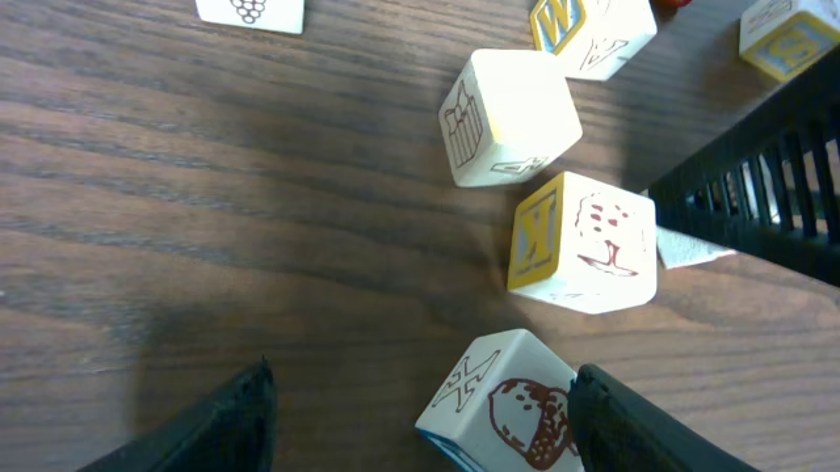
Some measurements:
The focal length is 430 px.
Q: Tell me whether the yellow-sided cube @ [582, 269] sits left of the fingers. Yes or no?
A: no
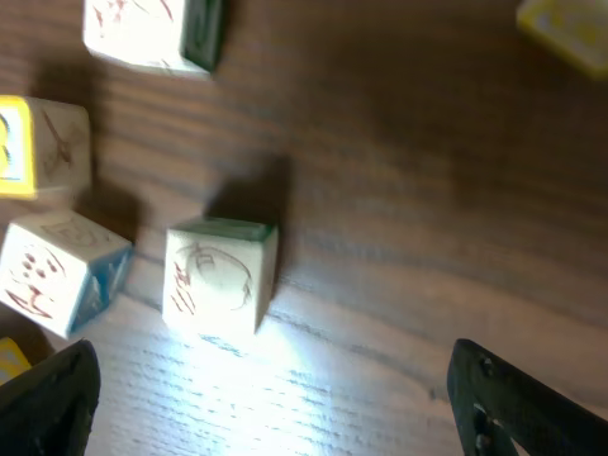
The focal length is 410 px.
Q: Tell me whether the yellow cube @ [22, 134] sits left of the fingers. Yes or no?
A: yes
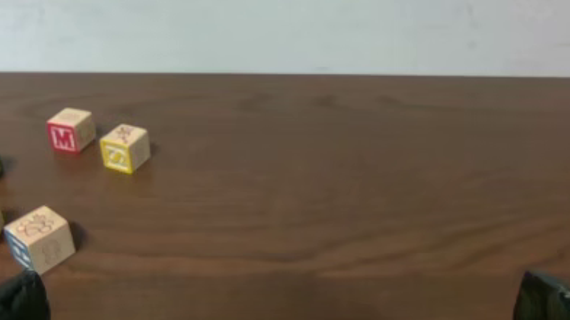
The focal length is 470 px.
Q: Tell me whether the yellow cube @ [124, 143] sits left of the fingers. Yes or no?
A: yes
